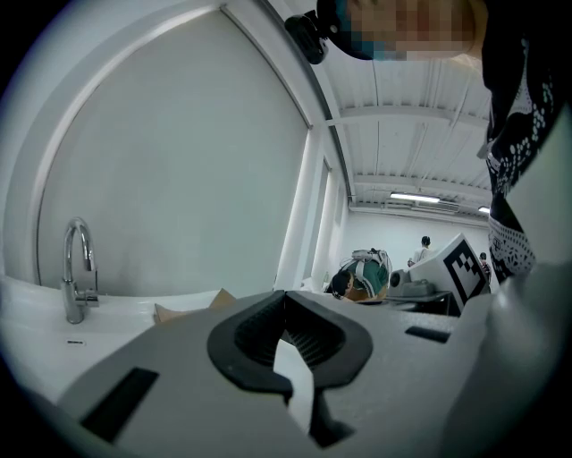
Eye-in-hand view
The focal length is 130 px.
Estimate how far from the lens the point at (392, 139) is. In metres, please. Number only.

1.479

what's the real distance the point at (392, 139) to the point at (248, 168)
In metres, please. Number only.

2.151

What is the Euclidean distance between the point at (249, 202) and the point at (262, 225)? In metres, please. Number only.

0.217

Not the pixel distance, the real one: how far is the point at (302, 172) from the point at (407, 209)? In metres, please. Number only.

3.329

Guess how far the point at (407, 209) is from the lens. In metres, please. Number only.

2.799

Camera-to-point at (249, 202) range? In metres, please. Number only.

0.867

